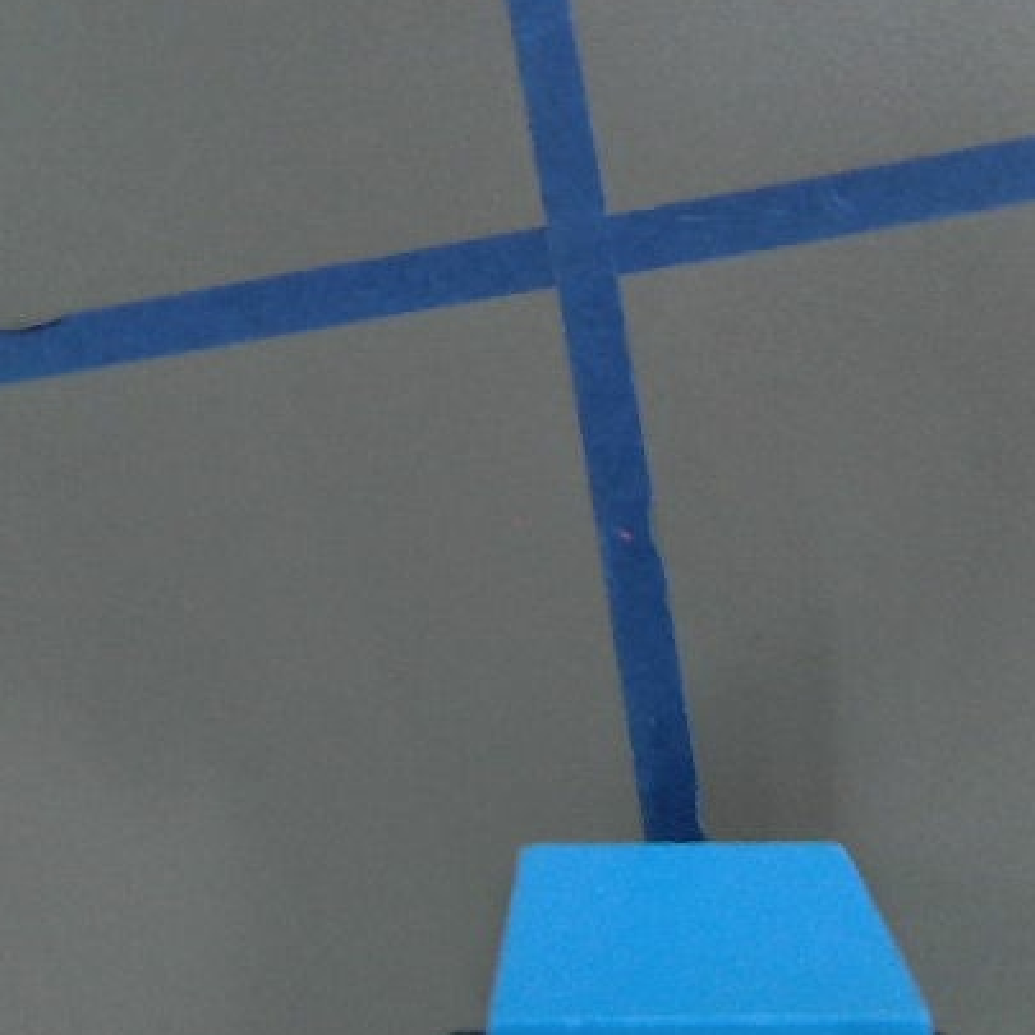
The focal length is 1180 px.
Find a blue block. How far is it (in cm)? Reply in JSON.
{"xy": [658, 954], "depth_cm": 13.3}
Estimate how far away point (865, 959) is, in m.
0.13
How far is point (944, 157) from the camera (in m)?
0.18
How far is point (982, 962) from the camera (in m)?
0.19
